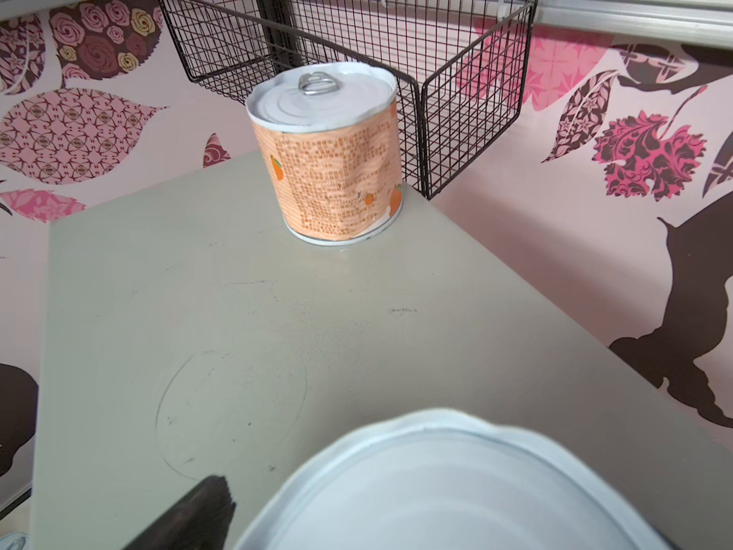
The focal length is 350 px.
1. Grasp planning: width of the short pale-lidded can? Answer in a sentence.
A grasp on the short pale-lidded can requires a jaw opening of about 6.7 cm.
2. So which is further, the basket or the short pale-lidded can? Answer in a sentence.
In this photo, of the basket and the short pale-lidded can, the more distant one is the basket.
3. Before I go further, how long is the short pale-lidded can? Answer in a sentence.
A ruler laid along the short pale-lidded can would read about 9.4 cm.
